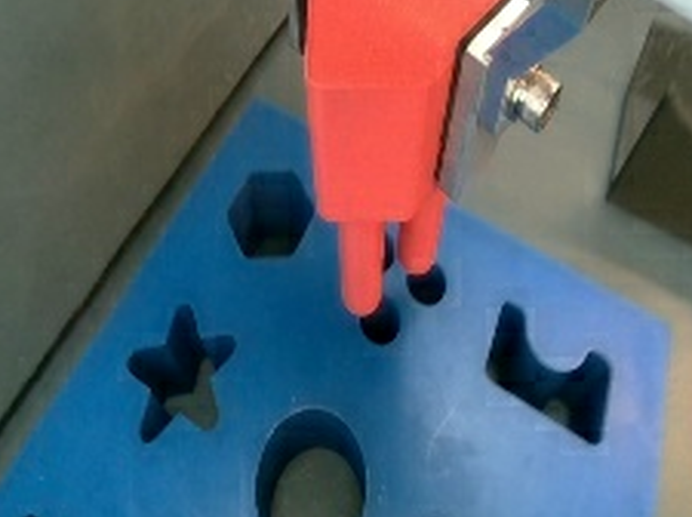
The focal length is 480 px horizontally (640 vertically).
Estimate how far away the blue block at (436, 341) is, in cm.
21.7
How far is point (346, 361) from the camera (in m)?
0.211
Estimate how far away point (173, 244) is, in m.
0.235
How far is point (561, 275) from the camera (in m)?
0.232
